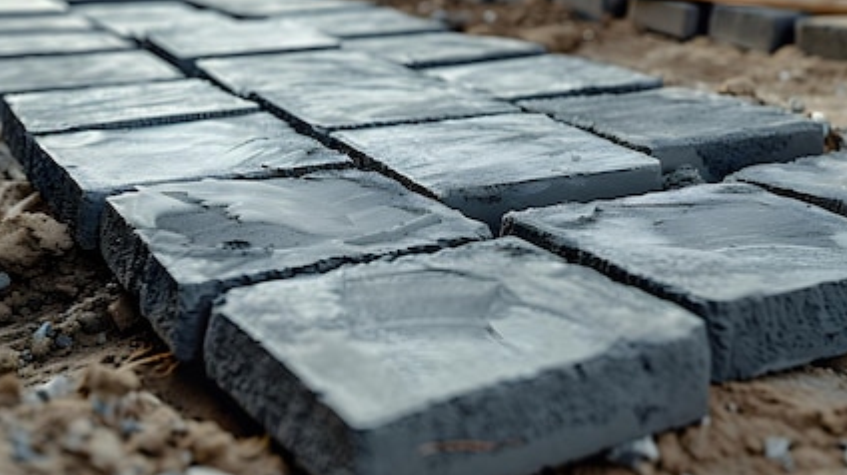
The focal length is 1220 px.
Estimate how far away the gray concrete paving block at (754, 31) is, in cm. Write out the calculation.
Endpoints: (708, 22), (793, 34)
Actual size: about 25.2 cm
Apparent size = sqrt((793 - 708)^2 + (34 - 22)^2) = 86 px
Depth = focal length * actual size / apparent size = 1220 * 25.2 / 86 = 357.5 cm
